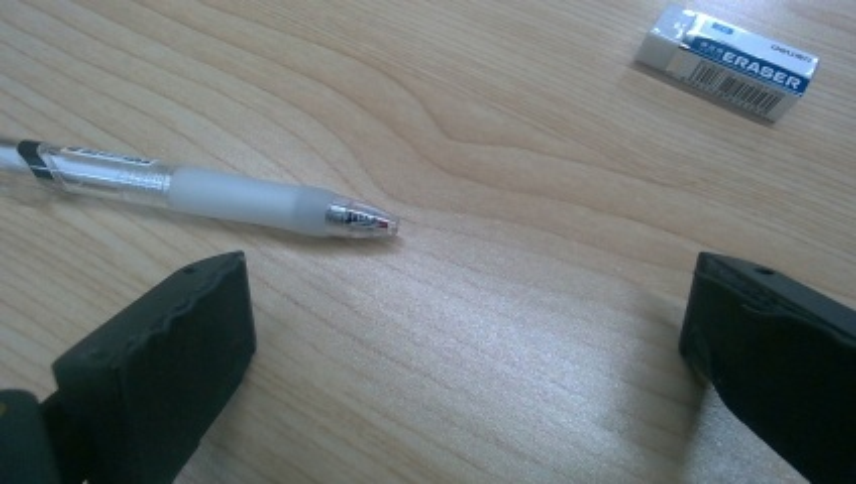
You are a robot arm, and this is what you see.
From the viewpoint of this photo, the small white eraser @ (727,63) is 120 millimetres away.
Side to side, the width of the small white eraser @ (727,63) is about 20 millimetres.
